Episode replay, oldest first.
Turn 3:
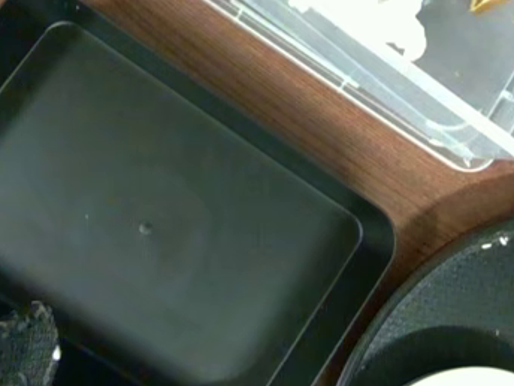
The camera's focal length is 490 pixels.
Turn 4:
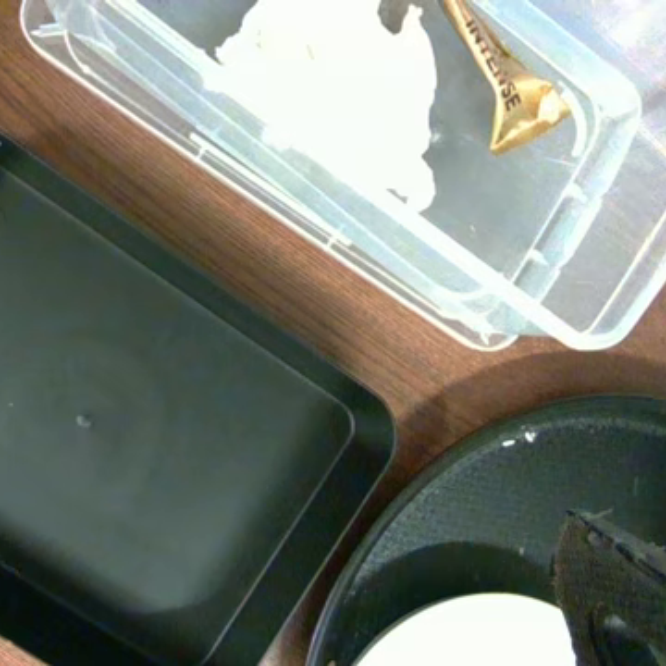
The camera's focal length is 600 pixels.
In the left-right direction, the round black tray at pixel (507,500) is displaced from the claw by 13.8 centimeters to the right.
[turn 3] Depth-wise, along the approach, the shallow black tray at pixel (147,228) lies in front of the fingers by 18.9 centimeters.
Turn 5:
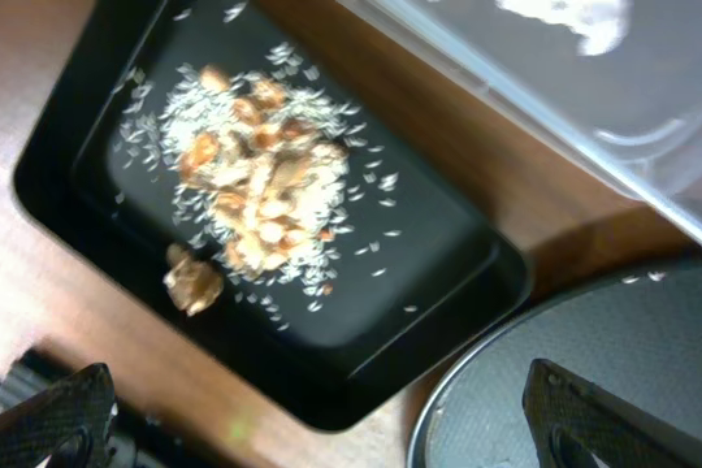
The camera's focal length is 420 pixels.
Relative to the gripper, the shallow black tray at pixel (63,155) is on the left.
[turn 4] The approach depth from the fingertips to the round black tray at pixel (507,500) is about 19.8 centimeters.
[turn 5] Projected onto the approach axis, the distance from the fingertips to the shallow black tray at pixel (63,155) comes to 19.4 centimeters.
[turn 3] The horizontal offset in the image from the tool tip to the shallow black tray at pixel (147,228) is 9.7 centimeters to the left.
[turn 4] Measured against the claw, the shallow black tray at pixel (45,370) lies left.
